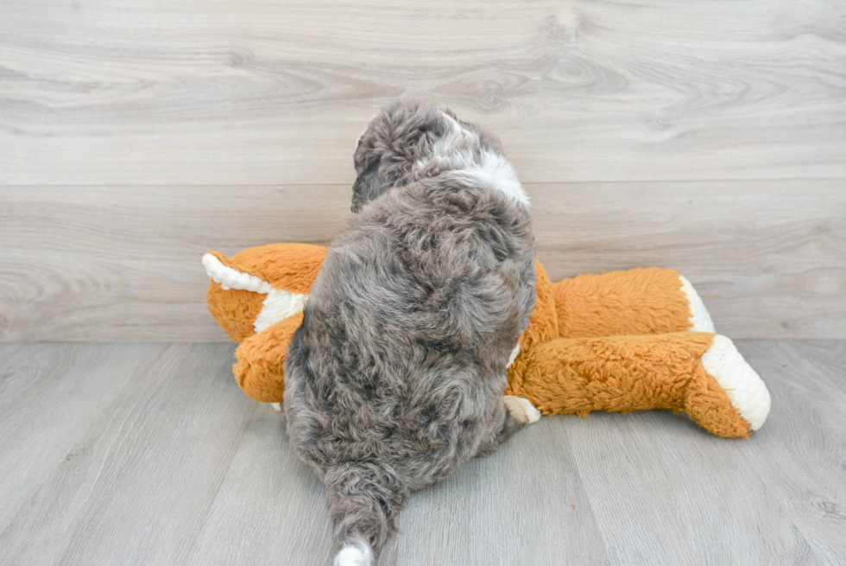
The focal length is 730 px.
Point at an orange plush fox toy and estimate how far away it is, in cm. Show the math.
Location: (552, 352)
Edges: (211, 300), (760, 378)
Size in pixels = √((760 - 211)² + (378 - 300)²) = 555 px
True size ≈ 55.0 cm
Distance = focal length × true size / size in pixels = 730 × 55.0 / 555 = 72.3 cm
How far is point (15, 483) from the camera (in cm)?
64.6
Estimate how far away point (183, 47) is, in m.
0.78
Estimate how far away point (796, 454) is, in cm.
67.8
